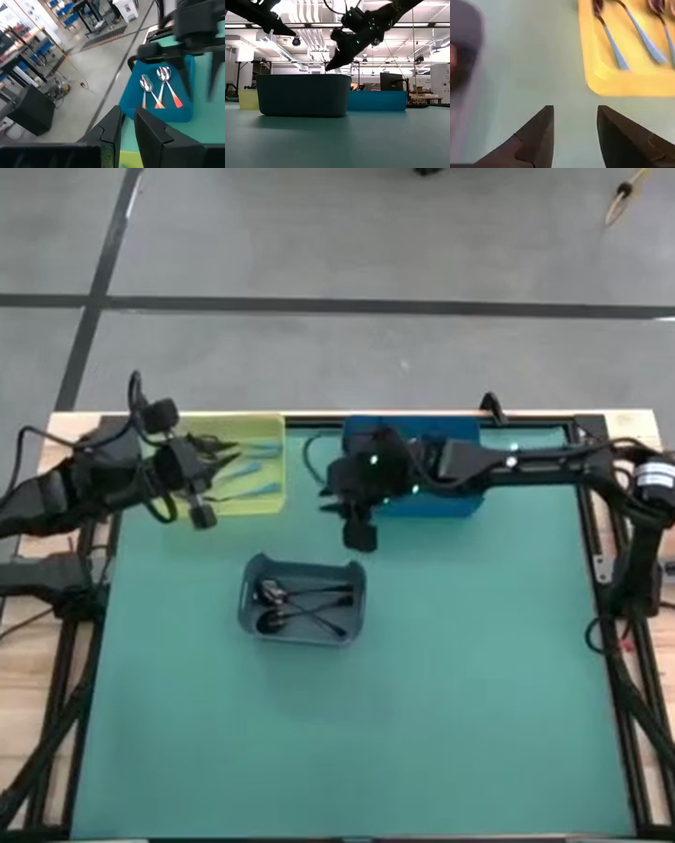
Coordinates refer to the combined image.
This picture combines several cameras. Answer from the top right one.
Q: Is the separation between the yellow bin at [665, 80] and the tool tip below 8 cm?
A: no
